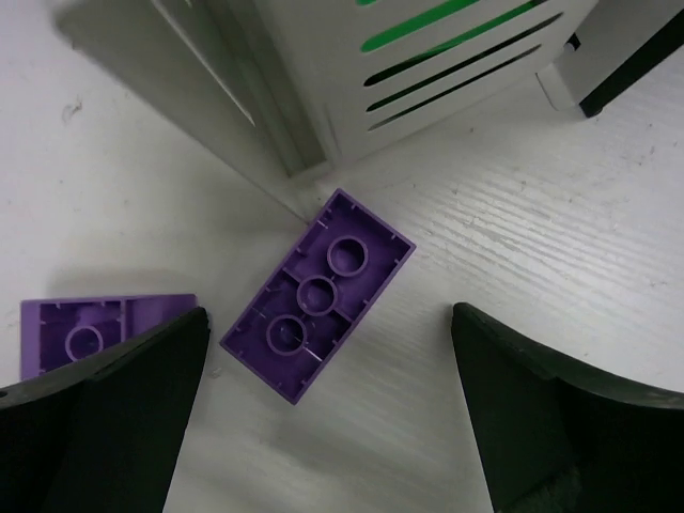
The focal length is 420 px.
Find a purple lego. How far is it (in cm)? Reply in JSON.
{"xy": [343, 262], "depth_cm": 13.7}
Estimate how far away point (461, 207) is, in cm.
15.4
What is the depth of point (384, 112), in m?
0.11
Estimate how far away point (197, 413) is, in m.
0.16
